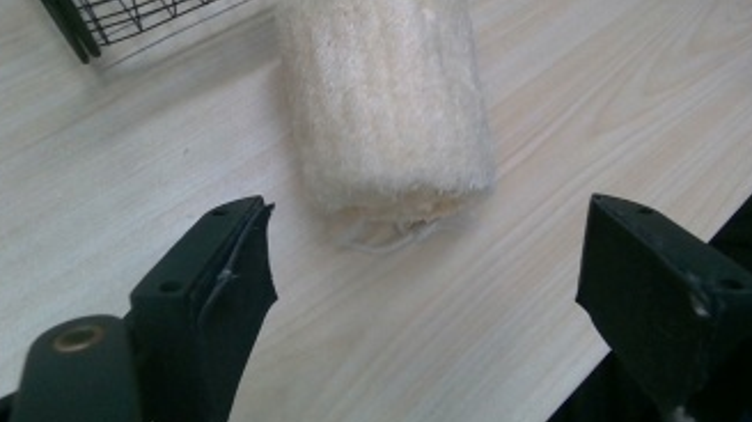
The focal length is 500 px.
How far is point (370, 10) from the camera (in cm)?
14.2
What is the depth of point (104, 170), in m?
0.17
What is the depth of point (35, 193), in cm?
16.3
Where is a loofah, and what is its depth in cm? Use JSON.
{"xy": [372, 17], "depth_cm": 14.2}
